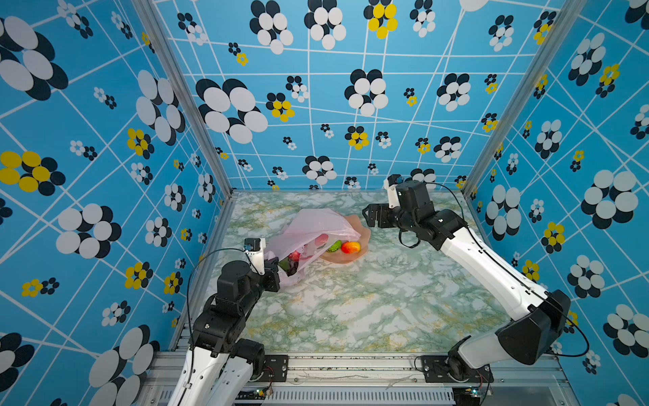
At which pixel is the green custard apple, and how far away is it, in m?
(336, 245), 0.964 m
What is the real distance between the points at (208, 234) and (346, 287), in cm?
65.3
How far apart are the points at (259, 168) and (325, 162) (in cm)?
31.2
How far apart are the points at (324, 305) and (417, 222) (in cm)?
48.8
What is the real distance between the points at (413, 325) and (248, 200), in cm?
87.5
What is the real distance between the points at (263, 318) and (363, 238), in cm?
48.0
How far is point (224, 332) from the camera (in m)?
0.476
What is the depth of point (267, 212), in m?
1.150
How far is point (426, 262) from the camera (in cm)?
98.1
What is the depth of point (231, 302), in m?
0.507
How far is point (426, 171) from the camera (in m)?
1.190
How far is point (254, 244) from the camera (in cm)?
59.7
